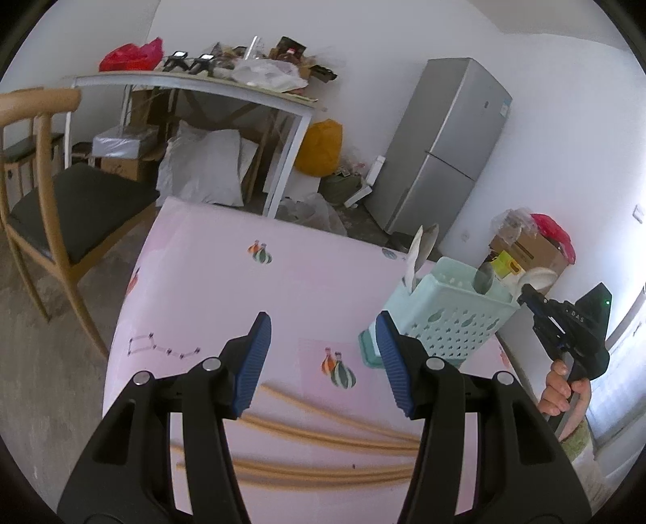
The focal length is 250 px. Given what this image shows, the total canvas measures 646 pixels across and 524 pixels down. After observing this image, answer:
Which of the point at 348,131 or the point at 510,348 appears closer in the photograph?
the point at 510,348

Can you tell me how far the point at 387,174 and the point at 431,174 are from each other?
0.448 m

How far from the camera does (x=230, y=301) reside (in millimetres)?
293

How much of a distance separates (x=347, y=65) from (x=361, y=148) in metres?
0.786

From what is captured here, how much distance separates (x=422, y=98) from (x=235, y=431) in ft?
7.633

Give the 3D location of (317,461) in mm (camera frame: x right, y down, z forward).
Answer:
(-6, 189, 172)

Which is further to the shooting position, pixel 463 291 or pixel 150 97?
pixel 150 97

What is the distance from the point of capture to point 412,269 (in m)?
0.243

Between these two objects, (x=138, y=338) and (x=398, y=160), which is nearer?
(x=138, y=338)

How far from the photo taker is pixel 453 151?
1.607 metres

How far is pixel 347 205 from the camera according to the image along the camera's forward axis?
2185 millimetres

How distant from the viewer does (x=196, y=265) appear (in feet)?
1.042

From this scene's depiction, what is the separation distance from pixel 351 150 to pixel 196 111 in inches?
53.27

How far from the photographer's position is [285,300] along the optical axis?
1.094 ft

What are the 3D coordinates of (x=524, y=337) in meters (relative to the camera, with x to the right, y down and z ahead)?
(1.397, 0.559, 1.252)

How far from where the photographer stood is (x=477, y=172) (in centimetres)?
176.3

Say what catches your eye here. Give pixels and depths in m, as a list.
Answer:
- caddy [444, 310]: 0.243 m
- worktop [226, 290]: 0.305 m

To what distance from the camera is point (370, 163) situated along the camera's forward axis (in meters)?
2.166
